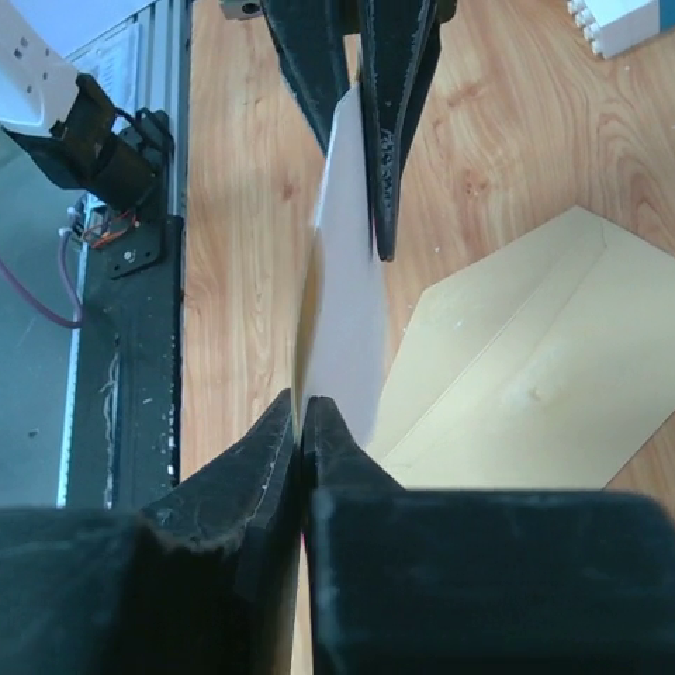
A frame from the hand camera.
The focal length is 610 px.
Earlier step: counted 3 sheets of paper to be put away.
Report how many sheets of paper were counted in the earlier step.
3 sheets
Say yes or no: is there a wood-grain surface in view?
Yes, there is a wood-grain surface in view.
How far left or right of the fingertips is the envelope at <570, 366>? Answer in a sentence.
The left/right displacement of the envelope at <570, 366> relative to the tool tip is 154 mm to the right.
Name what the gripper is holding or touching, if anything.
A thin white sheet, like paper
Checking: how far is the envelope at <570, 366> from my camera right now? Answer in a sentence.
The camera sees the envelope at <570, 366> at a depth of 372 mm.
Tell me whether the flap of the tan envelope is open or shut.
The envelope's flap is open.
